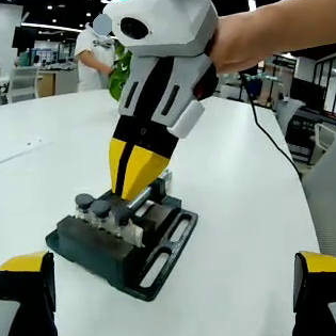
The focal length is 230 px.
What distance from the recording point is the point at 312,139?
2316 millimetres

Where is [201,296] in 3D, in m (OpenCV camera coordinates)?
(0.032, 0.127, 0.196)

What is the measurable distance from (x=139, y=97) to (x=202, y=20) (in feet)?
0.280

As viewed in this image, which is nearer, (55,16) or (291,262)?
(291,262)

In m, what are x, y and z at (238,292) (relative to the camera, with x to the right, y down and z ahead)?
(0.072, 0.130, 0.200)

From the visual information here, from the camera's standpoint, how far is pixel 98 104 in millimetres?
1019

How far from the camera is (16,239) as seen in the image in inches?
8.54

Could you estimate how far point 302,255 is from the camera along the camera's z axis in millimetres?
92

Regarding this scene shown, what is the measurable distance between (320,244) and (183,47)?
1.136 feet

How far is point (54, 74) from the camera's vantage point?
4046 millimetres

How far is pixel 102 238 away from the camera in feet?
0.636

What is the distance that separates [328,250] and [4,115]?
104.4 centimetres

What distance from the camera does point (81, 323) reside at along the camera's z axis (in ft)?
0.487

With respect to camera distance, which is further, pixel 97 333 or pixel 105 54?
pixel 105 54

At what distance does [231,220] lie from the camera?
12.56 inches

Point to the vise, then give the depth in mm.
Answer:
(152,253), 235 mm

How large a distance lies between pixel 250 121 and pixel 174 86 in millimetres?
1018

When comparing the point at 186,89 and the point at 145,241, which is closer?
the point at 186,89
